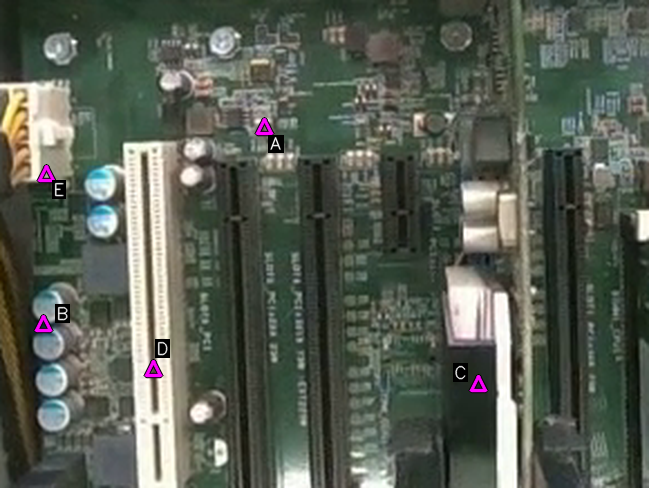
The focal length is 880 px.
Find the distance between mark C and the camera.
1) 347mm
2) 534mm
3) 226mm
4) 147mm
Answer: 4
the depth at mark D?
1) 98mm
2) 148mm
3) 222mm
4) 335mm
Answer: 3
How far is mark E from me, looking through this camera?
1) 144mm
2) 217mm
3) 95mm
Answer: 2
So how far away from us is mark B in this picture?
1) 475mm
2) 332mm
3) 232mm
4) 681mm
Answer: 3
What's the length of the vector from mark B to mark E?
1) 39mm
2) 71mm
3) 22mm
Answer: 1
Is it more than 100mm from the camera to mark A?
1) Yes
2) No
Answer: 1
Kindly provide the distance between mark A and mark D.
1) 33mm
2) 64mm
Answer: 2
